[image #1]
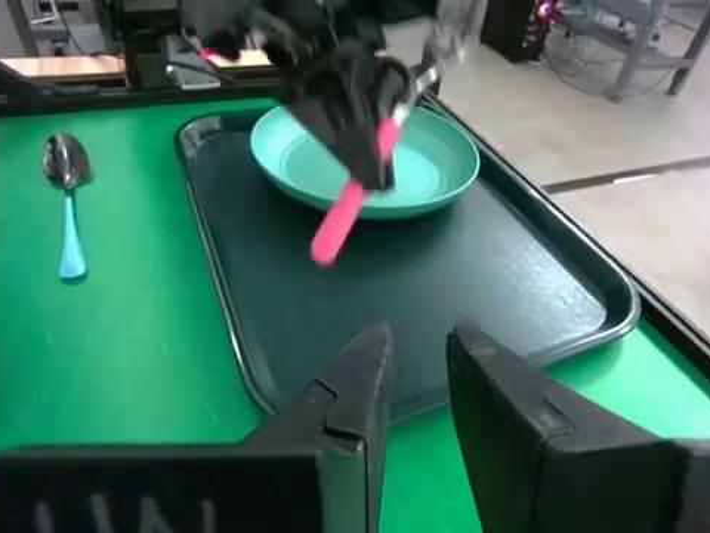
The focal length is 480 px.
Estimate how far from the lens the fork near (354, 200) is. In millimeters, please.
The z-distance from the camera to the fork near (354, 200) is 277 millimetres.

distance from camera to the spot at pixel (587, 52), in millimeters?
The camera sees the spot at pixel (587, 52) at a depth of 3606 millimetres.

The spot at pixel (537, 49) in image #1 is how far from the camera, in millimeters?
The estimated depth of the spot at pixel (537, 49) in image #1 from the camera is 3518 millimetres.

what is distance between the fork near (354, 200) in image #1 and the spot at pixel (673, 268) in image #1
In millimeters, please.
Measured point to point, the fork near (354, 200) in image #1 and the spot at pixel (673, 268) in image #1 are 2059 millimetres apart.

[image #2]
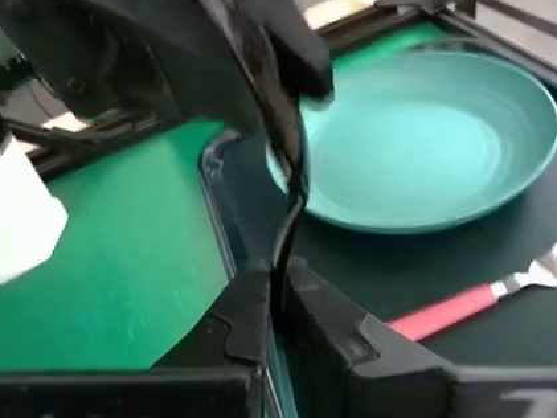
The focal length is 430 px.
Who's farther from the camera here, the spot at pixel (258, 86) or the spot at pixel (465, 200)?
Seen from the camera, of the spot at pixel (258, 86) and the spot at pixel (465, 200) the further one is the spot at pixel (465, 200).

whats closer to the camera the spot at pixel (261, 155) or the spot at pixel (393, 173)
Comparing the spot at pixel (261, 155) with the spot at pixel (393, 173), the nearer to the camera is the spot at pixel (393, 173).

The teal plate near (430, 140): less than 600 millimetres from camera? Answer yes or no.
yes

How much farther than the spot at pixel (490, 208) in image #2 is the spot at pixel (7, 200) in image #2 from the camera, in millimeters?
Relative to the spot at pixel (490, 208) in image #2, the spot at pixel (7, 200) in image #2 is further back by 99 millimetres.

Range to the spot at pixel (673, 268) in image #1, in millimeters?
In camera coordinates, the spot at pixel (673, 268) in image #1 has a depth of 1871 millimetres.

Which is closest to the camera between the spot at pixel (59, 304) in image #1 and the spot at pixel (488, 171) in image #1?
Weighing the spot at pixel (59, 304) in image #1 against the spot at pixel (488, 171) in image #1 for camera distance, the nearer is the spot at pixel (59, 304) in image #1.

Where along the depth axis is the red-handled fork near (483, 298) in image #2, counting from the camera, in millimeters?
The distance from the camera to the red-handled fork near (483, 298) in image #2 is 313 millimetres.

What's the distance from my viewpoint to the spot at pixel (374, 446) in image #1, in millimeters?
Measured from the camera, the spot at pixel (374, 446) in image #1 is 73 millimetres away.

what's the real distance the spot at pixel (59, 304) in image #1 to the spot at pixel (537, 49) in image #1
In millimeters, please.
In the real scene, the spot at pixel (59, 304) in image #1 and the spot at pixel (537, 49) in image #1 are separated by 3894 millimetres, point to point.

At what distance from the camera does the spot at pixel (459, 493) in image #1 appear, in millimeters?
Relative to the camera, the spot at pixel (459, 493) in image #1 sits at a depth of 302 millimetres.

